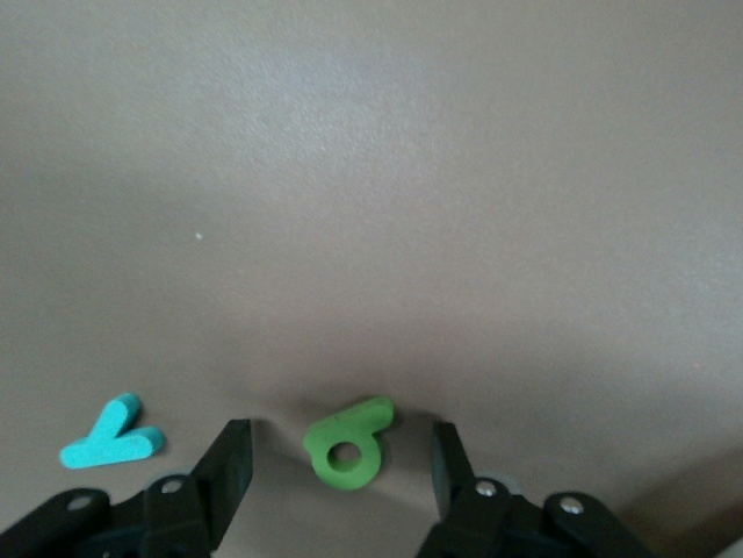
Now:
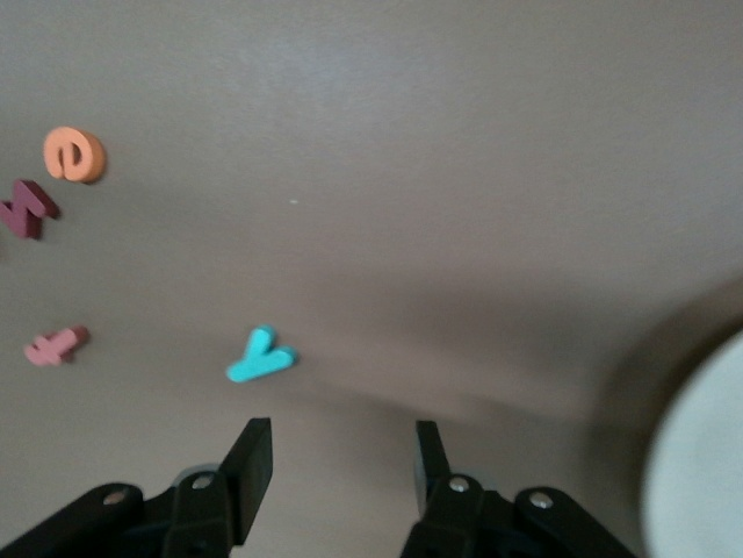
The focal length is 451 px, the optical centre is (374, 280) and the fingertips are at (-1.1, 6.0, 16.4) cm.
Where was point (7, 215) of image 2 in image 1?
out of view
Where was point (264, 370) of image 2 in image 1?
[113, 458]
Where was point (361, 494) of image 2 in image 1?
out of view
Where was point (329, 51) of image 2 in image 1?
[280, 53]
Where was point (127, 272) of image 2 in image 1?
out of view
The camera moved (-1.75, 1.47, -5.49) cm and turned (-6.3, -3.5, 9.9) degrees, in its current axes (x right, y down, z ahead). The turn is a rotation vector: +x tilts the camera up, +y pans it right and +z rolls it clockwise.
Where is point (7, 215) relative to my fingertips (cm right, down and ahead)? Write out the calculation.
In image 1: out of view, so can't triangulate
Estimated depth ≈ 23.1 cm
Right of the camera ≈ -19.0 cm
Down from the camera ≈ -3.4 cm
Offset = (right, down, depth) - fingertips = (-19.0, -3.4, 23.1) - (-1.1, 6.0, 16.4) = (-17.9, -9.4, 6.7) cm
Between the fingers? no
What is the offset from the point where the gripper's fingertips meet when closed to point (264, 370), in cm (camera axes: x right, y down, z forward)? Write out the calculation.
In image 1: (113, 458)
Lens distortion: small
Corrected for the turn = (113, 458) rotated by (6.3, 3.5, -9.9) degrees = (185, 435)
Parallax in x = 185 - 264 = -79 px
Pixels from centre = 185 - 374 = -189 px
Depth = (focal length * move right - pixels from centre * move ahead) / parallax = (451 * (-1.75) - (-189) * (-5.49)) / (-79) = (-789.25 - 1037.61) / (-79) = -1826.86 / (-79) = 23.1 cm
Right of the camera = (x - centre x) * depth / focal length = (264 - 374) * 23.1 / 451 = -5.6 cm
Down from the camera = (y - centre y) * depth / focal length = (370 - 280) * 23.1 / 451 = 4.6 cm
Offset = (right, down, depth) - fingertips = (-5.6, 4.6, 23.1) - (-1.1, 6.0, 16.4) = (-4.5, -1.4, 6.7) cm
Between the fingers? no
